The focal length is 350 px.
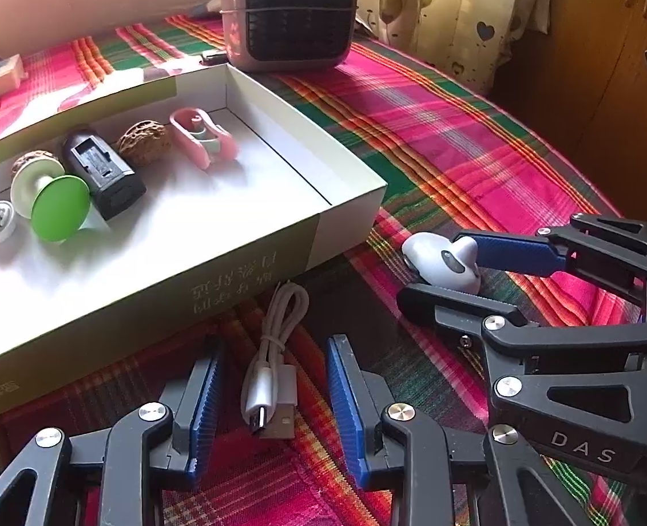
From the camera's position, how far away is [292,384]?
4.48 inches

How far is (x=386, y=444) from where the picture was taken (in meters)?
0.075

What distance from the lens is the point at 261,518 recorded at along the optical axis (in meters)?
0.091

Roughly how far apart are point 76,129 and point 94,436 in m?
0.174

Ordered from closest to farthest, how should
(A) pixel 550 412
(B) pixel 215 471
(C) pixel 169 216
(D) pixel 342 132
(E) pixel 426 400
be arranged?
(A) pixel 550 412
(B) pixel 215 471
(E) pixel 426 400
(C) pixel 169 216
(D) pixel 342 132

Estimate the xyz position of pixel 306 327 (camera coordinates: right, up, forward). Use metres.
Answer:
(-0.006, -0.026, 0.138)

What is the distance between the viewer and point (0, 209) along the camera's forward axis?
0.119m

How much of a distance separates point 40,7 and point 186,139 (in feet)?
1.414

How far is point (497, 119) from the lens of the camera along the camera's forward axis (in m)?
0.307

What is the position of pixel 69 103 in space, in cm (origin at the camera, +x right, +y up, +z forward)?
(-20.5, 13.3, 21.3)

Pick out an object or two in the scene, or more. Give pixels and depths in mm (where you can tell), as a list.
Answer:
- green-and-white box (139, 301): 94 mm
- dome (439, 261): 140 mm
- grey fan heater (290, 1): 222 mm
- black block (104, 176): 141 mm
- white coiled USB cable (273, 370)
- green-topped knob (59, 207): 124 mm

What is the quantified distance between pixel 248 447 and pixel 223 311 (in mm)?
54

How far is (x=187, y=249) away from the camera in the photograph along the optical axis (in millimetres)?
148

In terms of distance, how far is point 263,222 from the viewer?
165mm

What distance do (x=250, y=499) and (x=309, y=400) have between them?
41 millimetres

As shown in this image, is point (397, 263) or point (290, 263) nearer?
point (290, 263)

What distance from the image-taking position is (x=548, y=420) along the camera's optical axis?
6.9 centimetres

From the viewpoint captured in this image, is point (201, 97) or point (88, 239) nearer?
point (88, 239)
